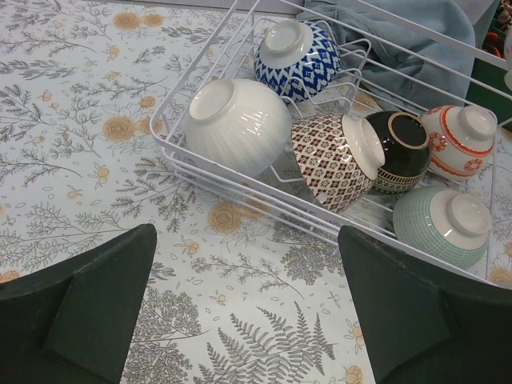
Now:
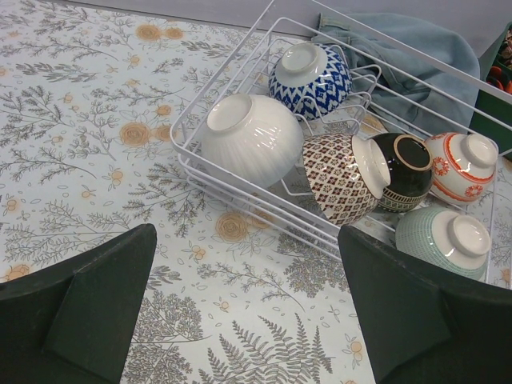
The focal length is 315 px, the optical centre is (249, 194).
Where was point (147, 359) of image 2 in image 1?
[146, 358]
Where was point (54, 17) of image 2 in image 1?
[25, 10]
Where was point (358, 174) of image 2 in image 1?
[350, 155]
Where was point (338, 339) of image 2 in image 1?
[339, 325]
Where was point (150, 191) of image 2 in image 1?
[138, 187]
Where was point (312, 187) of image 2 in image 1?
[303, 172]
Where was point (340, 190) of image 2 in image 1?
[332, 173]
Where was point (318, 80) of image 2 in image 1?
[305, 59]
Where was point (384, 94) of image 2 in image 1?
[376, 70]
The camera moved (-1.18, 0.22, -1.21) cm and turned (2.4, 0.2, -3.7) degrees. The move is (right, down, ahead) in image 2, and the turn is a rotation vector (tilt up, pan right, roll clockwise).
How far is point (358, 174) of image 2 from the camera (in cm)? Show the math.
Match in image 1: (350, 155)
Lens distortion: small
Without the rotation = (350, 155) rotated by (-2.4, -0.2, 3.7) degrees = (350, 175)
Disparity in x = 350 − 358 = -8 px, too small to triangulate
Estimated depth ≈ 31.1 cm
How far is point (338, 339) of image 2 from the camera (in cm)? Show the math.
Match in image 1: (339, 325)
Lens distortion: small
Without the rotation = (339, 325) rotated by (-2.4, -0.2, 3.7) degrees = (330, 346)
Disparity in x = 330 − 338 = -8 px, too small to triangulate
Estimated depth ≈ 35.3 cm
